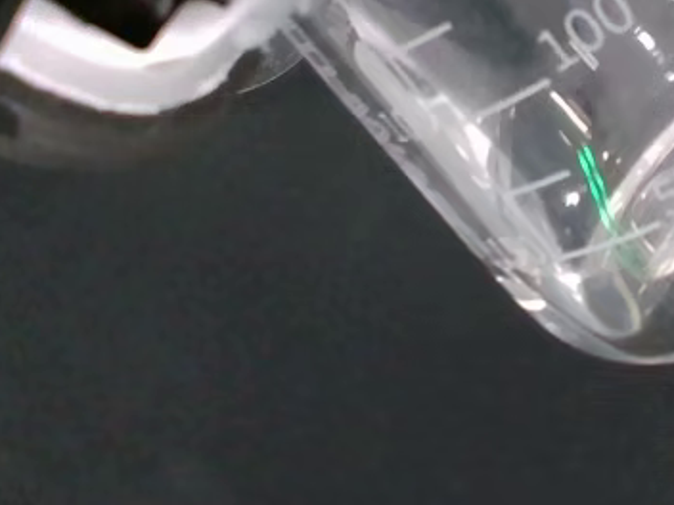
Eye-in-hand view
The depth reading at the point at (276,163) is 247 mm.
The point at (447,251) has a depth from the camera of 243 mm.
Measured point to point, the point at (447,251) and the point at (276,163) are 40 mm apart.
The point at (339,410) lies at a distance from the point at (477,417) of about 28 mm.
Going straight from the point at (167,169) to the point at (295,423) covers 59 mm.
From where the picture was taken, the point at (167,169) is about 245 mm away.
